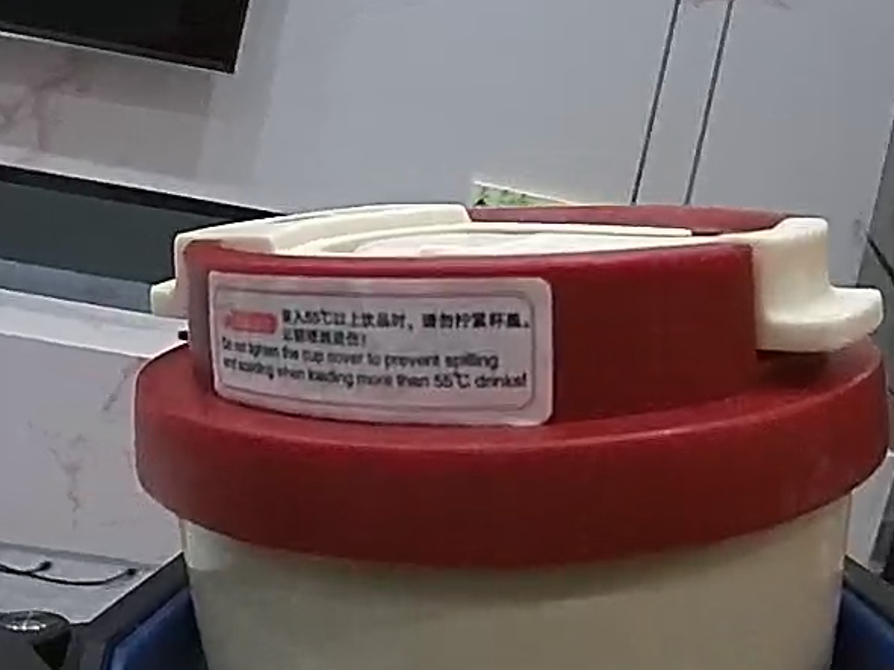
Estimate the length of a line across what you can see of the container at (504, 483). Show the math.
True size ~ 6.5 cm
Edges: (186, 558), (845, 544)
Size in pixels = sqrt((845 - 186)**2 + (558 - 544)**2) = 659 px
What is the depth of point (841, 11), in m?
2.04
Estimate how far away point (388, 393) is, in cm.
9.4
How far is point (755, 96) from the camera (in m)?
2.01
